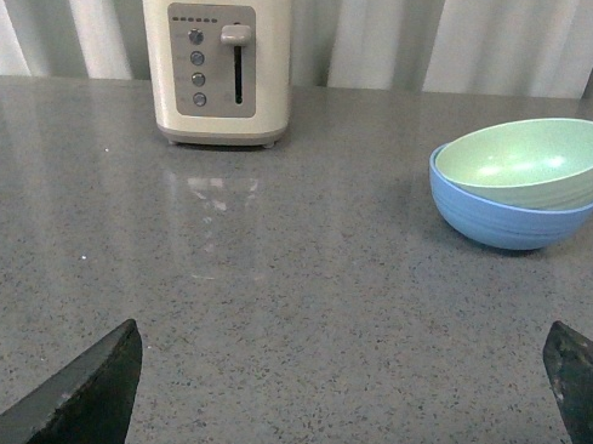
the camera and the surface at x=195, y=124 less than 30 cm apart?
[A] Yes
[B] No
B
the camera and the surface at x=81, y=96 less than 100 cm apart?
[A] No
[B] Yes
B
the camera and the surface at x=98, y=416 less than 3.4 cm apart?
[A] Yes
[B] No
B
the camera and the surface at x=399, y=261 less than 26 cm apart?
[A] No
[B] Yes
A
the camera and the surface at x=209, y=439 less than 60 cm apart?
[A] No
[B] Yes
B
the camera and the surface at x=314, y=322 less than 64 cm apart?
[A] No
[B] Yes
B
